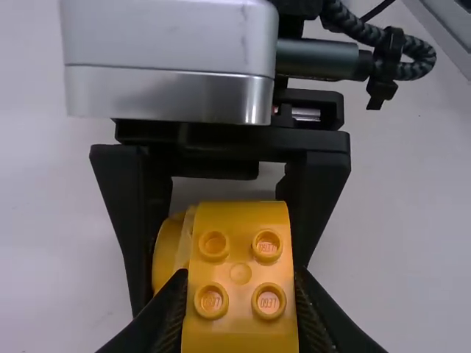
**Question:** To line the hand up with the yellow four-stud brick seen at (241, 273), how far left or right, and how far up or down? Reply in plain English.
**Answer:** Translate 0.1 cm to the left and 0.9 cm up.

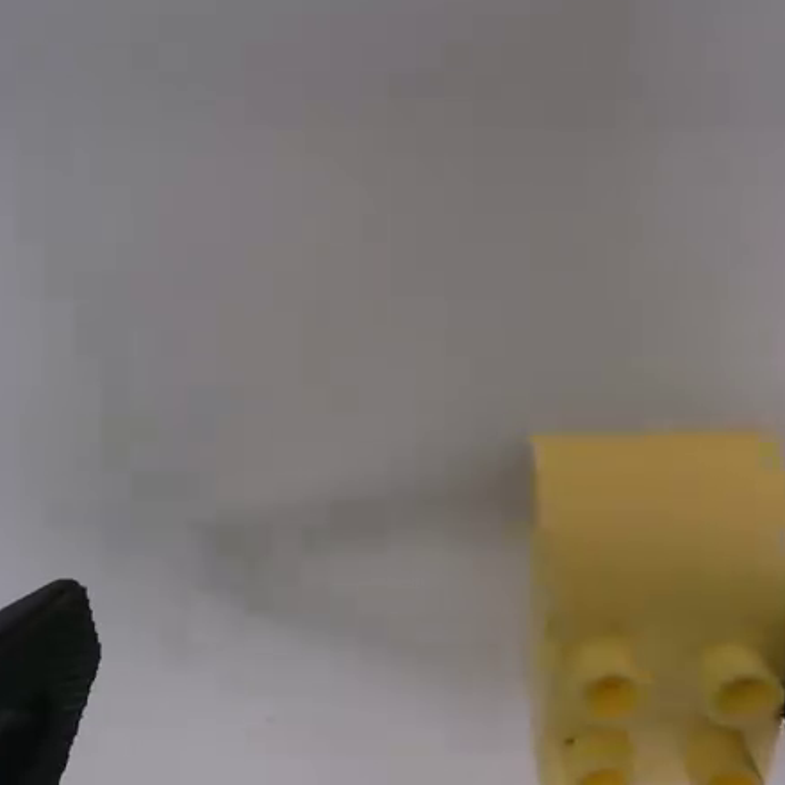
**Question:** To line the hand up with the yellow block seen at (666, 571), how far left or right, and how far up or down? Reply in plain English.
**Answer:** Translate 2.8 cm to the right and 1.4 cm up.

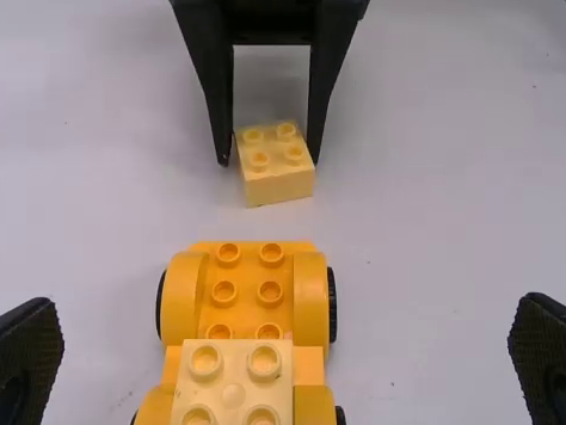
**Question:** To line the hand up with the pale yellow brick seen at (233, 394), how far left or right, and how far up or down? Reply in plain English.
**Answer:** Translate 1.4 cm to the left and 3.9 cm down.

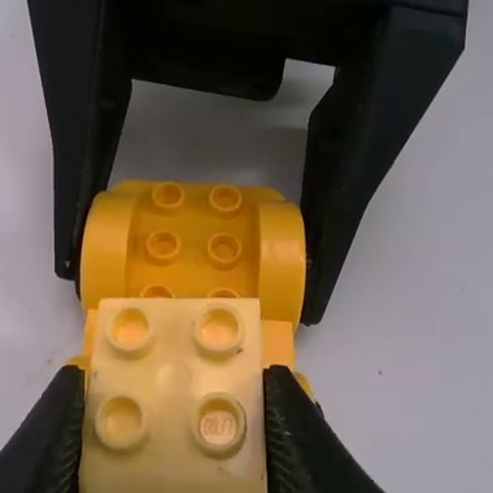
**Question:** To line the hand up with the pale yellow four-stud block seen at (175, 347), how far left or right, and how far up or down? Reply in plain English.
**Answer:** Translate 0.1 cm to the left and 0.9 cm up.

